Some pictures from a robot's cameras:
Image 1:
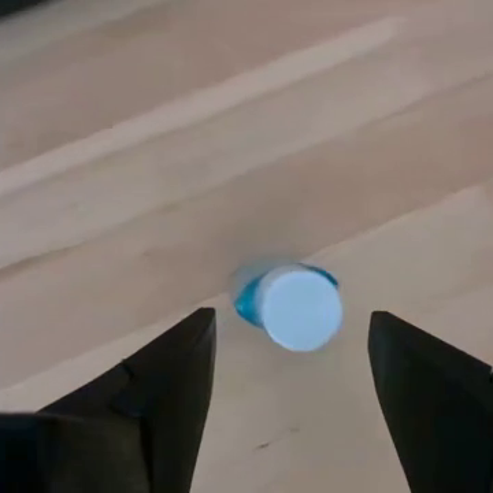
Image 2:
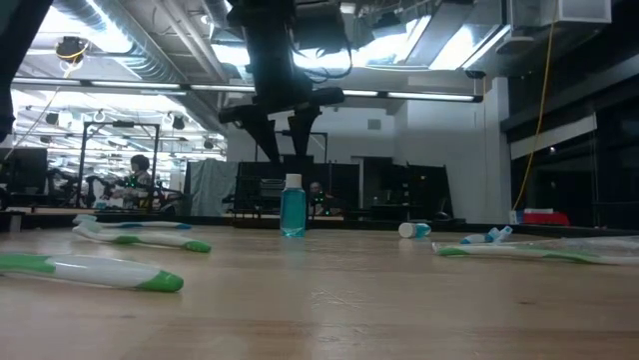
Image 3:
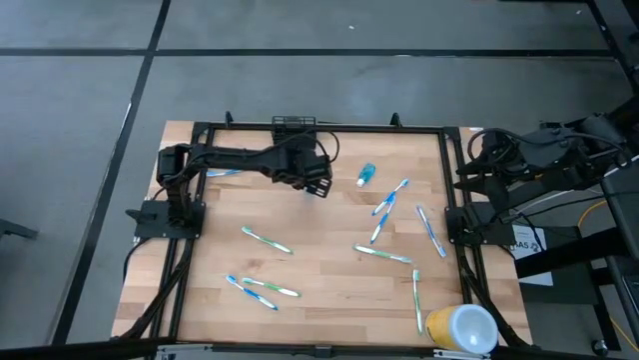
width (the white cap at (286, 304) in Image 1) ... 0.9 in
